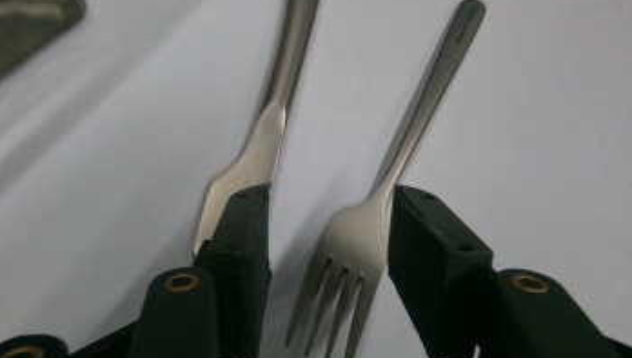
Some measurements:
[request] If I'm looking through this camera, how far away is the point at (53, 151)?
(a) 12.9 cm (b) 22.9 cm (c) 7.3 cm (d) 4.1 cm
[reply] a
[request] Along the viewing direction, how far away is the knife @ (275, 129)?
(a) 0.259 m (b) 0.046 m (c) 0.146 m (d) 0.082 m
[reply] c
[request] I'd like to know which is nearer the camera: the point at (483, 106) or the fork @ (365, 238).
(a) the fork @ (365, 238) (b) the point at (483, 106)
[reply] a
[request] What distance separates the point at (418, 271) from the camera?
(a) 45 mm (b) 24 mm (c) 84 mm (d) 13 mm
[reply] c
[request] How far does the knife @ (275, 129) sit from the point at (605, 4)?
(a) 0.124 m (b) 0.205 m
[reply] b
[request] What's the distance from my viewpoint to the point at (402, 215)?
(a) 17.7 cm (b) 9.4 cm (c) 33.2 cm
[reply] b
